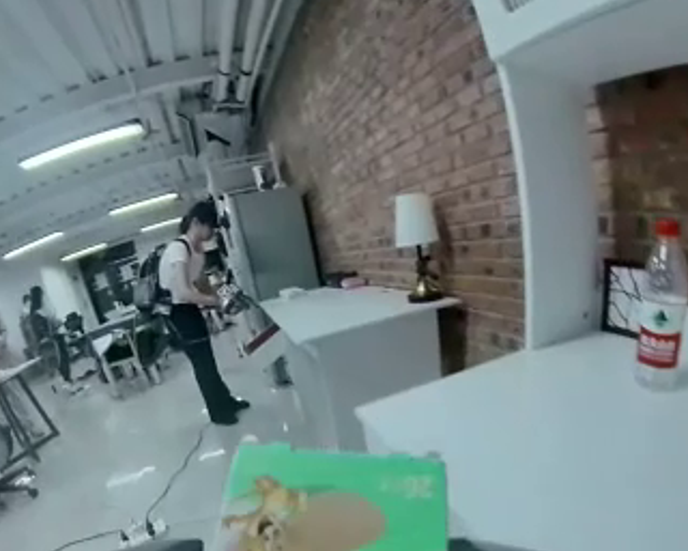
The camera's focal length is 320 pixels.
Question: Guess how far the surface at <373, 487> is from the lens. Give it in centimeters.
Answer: Estimated at 8 cm.

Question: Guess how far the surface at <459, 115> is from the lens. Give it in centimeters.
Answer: Estimated at 107 cm.

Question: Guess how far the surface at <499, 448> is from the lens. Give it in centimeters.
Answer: Estimated at 31 cm.

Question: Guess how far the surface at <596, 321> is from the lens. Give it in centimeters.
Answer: Estimated at 63 cm.

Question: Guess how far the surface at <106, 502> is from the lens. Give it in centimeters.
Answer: Estimated at 124 cm.

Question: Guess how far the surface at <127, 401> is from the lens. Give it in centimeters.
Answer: Estimated at 281 cm.

